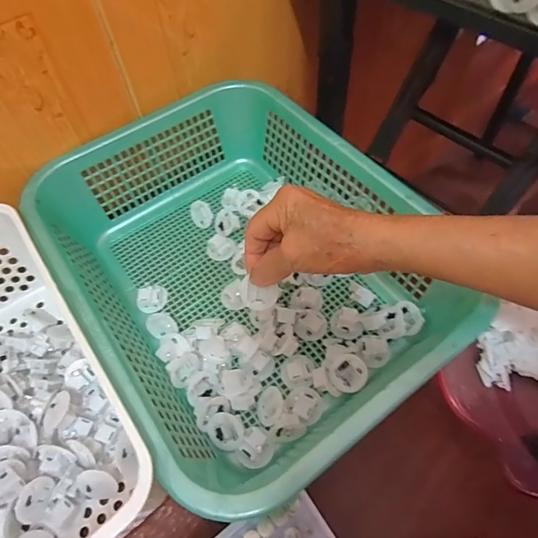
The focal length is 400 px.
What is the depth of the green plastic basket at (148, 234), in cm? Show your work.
Edges: (114, 130), (302, 490)
Real size ≈ 39.6 cm
Apparent size = sqrt((302 - 114)^2 + (490 - 130)^2) = 406 px
Depth = focal length * real size / apparent size = 400 * 39.6 / 406 = 39.0 cm
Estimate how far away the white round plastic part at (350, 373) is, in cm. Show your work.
Edges: (328, 373), (368, 373)
Real size ≈ 3.6 cm
Apparent size = 368 - 328 = 40 px
Depth = focal length * real size / apparent size = 400 * 3.6 / 40 = 36.0 cm
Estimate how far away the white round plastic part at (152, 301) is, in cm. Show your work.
Edges: (136, 299), (167, 299)
Real size ≈ 3.4 cm
Apparent size = 167 - 136 = 31 px
Depth = focal length * real size / apparent size = 400 * 3.4 / 31 = 43.9 cm
